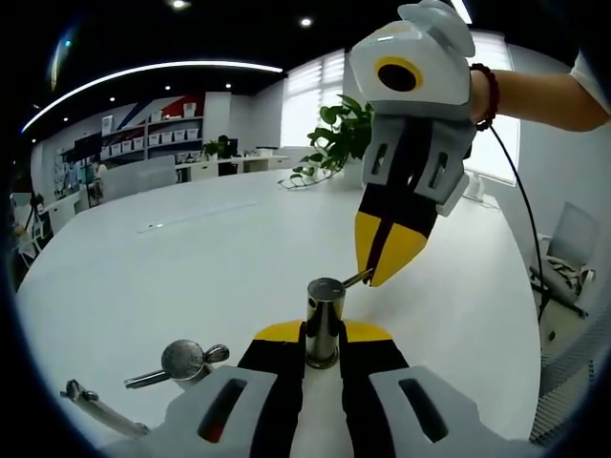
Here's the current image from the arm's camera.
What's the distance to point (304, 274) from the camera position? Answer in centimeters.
Point (304, 274) sits about 22.0 cm away.

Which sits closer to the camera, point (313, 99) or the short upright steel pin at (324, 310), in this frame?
The nearer one is the short upright steel pin at (324, 310).

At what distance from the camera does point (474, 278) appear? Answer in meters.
About 0.212 m.

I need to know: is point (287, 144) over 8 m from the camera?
no

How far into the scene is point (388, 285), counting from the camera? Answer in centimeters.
Somewhere near 20.5 cm.

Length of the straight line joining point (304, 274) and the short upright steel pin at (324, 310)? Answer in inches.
Roughly 4.9 in in a straight line.

